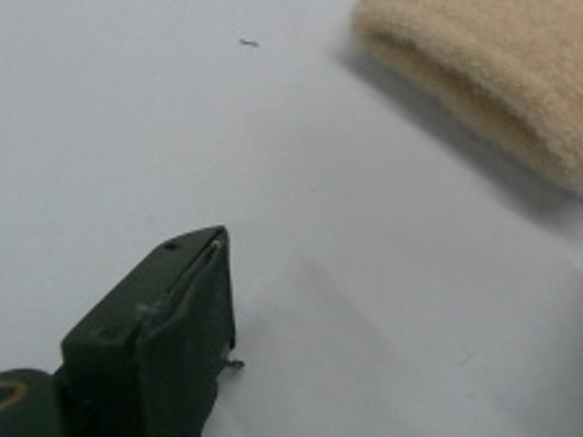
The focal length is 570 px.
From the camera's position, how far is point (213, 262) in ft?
0.278

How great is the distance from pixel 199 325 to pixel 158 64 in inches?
3.50

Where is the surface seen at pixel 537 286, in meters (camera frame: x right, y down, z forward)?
(0.047, 0.013, 0.104)

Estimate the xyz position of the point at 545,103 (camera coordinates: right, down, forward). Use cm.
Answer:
(4.7, -2.1, 10.0)

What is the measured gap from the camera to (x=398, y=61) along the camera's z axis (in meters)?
0.127

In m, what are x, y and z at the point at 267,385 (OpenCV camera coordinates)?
(-0.004, 0.030, 0.103)

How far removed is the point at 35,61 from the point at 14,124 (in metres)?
0.020

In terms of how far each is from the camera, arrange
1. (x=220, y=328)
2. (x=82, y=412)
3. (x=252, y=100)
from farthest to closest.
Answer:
(x=252, y=100), (x=220, y=328), (x=82, y=412)

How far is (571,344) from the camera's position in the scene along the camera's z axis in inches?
3.84

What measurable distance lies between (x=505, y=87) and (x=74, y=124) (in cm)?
9.7

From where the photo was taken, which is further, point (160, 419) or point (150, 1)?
point (150, 1)

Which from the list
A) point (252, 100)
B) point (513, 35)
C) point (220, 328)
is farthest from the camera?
point (252, 100)

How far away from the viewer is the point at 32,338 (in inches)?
4.51

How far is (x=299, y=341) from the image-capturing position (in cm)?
10.6

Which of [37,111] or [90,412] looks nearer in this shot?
[90,412]

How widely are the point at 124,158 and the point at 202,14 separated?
0.156ft

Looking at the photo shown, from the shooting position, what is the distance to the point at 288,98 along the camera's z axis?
0.137 meters

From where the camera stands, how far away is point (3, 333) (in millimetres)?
116

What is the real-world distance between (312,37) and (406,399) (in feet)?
0.304

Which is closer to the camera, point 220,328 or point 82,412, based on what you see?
point 82,412

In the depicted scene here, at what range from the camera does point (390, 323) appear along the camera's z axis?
10.5 cm

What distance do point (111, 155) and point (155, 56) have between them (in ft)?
0.101

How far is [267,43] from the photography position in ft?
0.482
